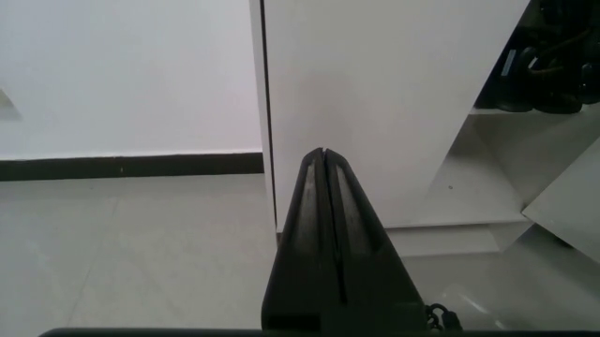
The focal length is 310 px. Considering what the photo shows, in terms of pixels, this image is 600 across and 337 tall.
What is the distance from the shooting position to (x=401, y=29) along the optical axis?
0.302m

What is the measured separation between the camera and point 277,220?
1.715 feet

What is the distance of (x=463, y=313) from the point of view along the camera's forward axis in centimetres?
62.3

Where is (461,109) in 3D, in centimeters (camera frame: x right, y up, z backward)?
(20.9, 8.0, -37.9)

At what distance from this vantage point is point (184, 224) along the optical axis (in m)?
0.719

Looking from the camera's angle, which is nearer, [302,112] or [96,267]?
[302,112]

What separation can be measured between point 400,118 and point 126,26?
0.520m

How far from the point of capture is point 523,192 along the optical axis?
2.035 feet

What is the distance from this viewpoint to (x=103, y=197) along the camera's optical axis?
76.0 centimetres

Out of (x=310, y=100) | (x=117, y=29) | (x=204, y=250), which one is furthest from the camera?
(x=204, y=250)

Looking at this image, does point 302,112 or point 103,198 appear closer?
point 302,112

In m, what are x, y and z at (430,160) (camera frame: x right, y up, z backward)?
(0.198, 0.017, -0.444)

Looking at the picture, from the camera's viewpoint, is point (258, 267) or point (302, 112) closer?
point (302, 112)

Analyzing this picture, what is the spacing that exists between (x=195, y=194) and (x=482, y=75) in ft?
2.151

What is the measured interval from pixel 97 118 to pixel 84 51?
15.7cm

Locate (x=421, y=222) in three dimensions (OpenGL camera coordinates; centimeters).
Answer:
(24.3, -9.9, -58.6)

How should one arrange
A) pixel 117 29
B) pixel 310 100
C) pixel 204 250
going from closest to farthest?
1. pixel 310 100
2. pixel 117 29
3. pixel 204 250

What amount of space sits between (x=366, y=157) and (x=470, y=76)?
16.1 centimetres

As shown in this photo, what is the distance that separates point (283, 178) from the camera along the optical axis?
44.6cm

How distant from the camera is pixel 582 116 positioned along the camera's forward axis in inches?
19.34

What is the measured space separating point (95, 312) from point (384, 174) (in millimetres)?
625

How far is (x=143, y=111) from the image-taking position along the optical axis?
67.7 centimetres

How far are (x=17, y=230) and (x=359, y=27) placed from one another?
2.879ft
